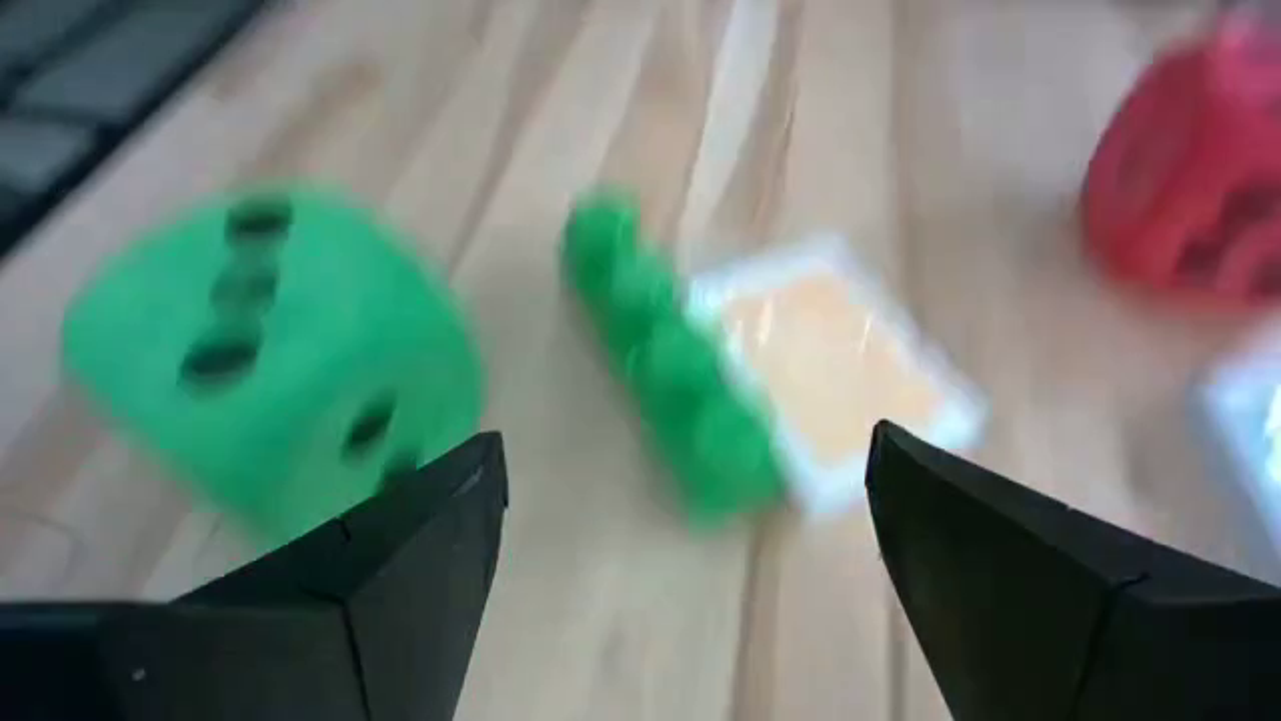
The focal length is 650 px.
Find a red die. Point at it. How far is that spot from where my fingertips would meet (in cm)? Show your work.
Where the fingertips would meet: at (700, 464), depth ≈ 10.9 cm
Red die: at (1181, 199), depth ≈ 22.7 cm
Forward = object depth - fingertip depth = 22.7 - 10.9 = 11.8 cm
Right of the fingertips ≈ 18.2 cm
Down from the fingertips ≈ -7.3 cm
Straight-line distance = √(forward² + right² + down²) = √(11.8² + 18.2² + (-7.3)²) = 22.9 cm
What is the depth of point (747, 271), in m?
0.25
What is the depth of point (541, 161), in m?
0.31
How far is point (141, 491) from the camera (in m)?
0.22
